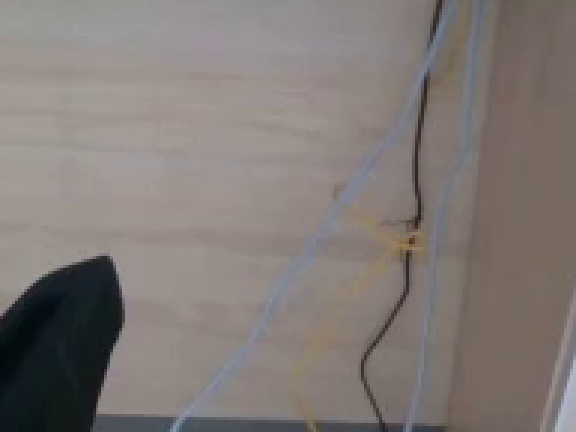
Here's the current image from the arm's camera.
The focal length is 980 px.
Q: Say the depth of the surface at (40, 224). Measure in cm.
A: 113.6
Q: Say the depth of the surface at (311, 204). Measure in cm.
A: 106.9
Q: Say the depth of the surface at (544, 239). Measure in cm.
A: 56.1
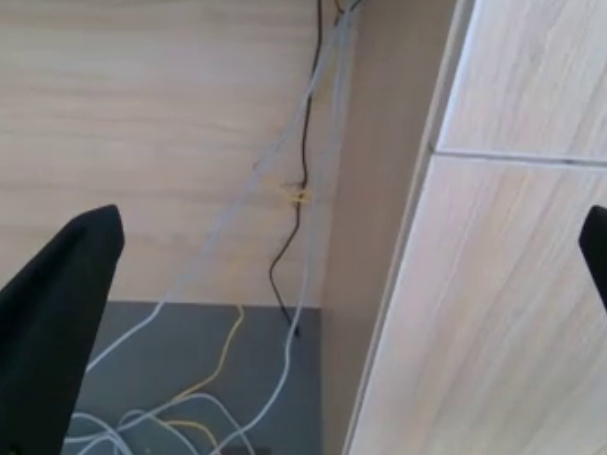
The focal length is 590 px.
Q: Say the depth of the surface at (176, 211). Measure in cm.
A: 112.5
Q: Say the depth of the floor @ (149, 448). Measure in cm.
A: 109.0
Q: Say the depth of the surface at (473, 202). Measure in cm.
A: 42.9
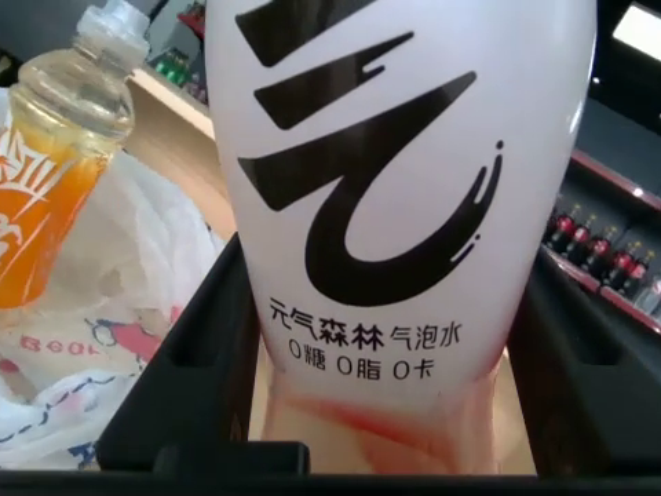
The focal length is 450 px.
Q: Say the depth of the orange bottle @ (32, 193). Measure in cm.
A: 28.9
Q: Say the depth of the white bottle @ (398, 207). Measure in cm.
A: 6.9
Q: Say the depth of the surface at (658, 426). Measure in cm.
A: 6.5
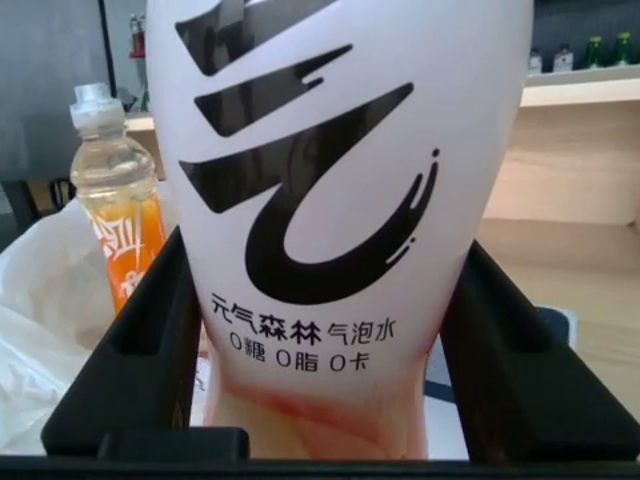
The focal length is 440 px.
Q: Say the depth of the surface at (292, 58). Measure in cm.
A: 5.9
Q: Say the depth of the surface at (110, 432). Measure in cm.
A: 6.1
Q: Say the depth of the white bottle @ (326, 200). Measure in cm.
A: 7.0
